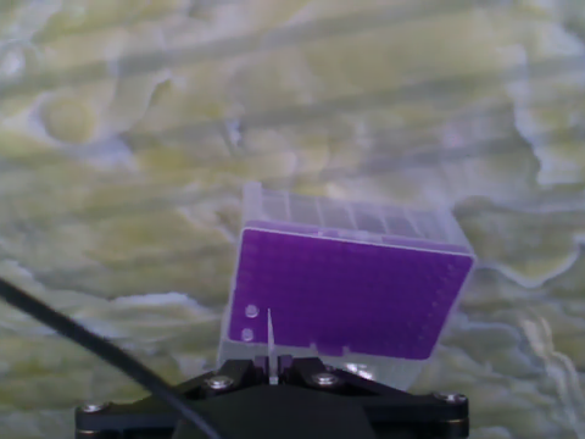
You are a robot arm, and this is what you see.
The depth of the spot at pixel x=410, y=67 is 272 millimeters.
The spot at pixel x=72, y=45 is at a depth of 259 millimeters.
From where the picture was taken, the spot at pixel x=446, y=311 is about 305 millimeters away.
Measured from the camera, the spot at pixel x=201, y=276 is 345 millimeters away.
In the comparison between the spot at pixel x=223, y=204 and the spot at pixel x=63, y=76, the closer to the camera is the spot at pixel x=63, y=76.
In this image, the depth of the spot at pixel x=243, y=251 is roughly 278 millimeters.
